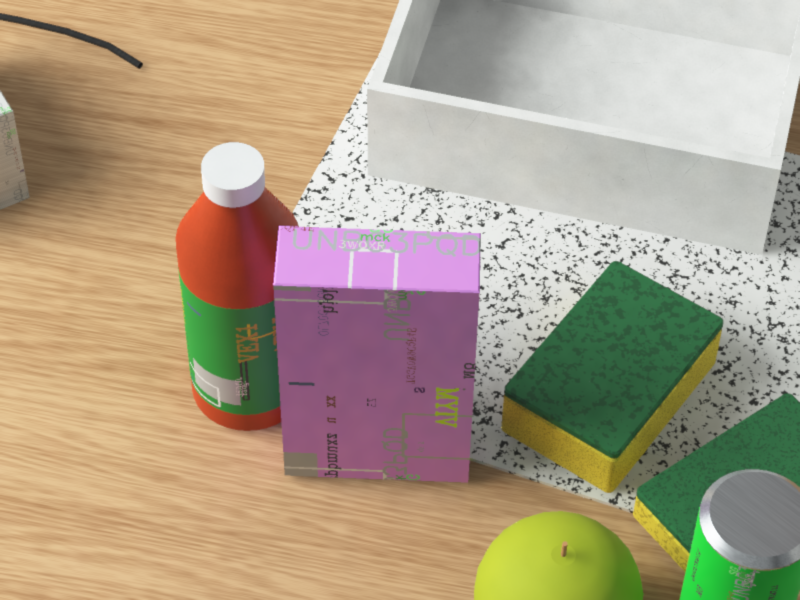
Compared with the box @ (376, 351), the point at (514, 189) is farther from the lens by 19.6 centimetres.
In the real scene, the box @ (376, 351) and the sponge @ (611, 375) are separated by 14.8 centimetres, point to point.
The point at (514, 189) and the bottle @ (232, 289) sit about 24.3 centimetres from each other.
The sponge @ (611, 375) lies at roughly 114.6 centimetres from the camera.
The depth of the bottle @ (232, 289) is 107.4 centimetres.
